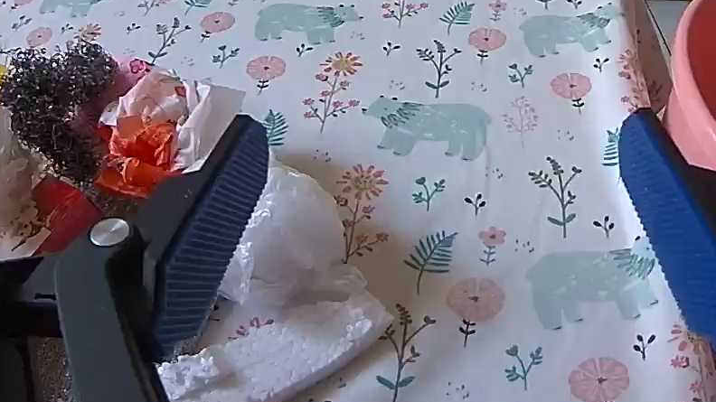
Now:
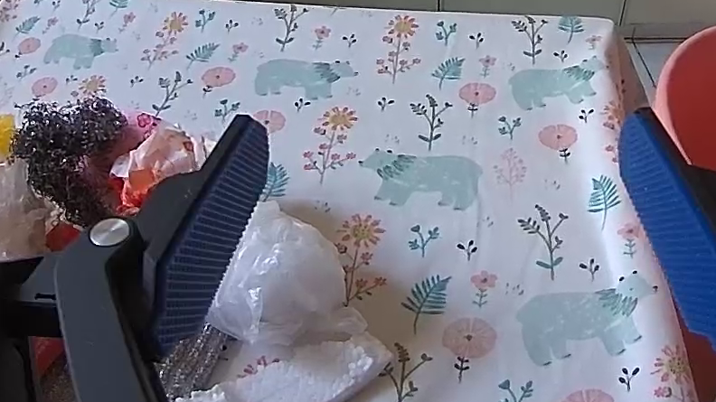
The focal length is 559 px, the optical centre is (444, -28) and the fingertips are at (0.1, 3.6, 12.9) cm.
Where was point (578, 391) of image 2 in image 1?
[590, 359]
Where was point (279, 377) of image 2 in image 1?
[272, 340]
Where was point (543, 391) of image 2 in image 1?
[554, 358]
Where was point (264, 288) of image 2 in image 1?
[256, 242]
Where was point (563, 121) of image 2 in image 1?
[577, 70]
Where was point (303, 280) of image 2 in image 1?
[298, 235]
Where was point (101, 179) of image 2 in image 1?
[90, 128]
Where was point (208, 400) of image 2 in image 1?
[195, 365]
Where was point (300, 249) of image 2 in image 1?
[295, 200]
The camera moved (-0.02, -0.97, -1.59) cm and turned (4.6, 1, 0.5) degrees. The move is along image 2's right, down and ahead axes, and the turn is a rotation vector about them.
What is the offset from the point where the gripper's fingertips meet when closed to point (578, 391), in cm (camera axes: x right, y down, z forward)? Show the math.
Match in image 1: (590, 359)
Lens distortion: too large to triangulate
Depth by eye ≈ 17.6 cm
Right of the camera ≈ 5.5 cm
Down from the camera ≈ 17.2 cm
From the fingertips = (right, down, depth) − fingertips = (5.5, 17.2, 17.6) − (0.1, 3.6, 12.9) = (5.4, 13.6, 4.7) cm
Between the fingers? no
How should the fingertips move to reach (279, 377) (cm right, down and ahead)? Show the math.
Match in image 1: (272, 340)
Lens distortion: too large to triangulate
Depth by eye ≈ 16.9 cm
Right of the camera ≈ -6.5 cm
Down from the camera ≈ 15.8 cm
From the fingertips = (right, down, depth) − fingertips = (-6.5, 15.8, 16.9) − (0.1, 3.6, 12.9) = (-6.6, 12.2, 4.0) cm
Between the fingers? no
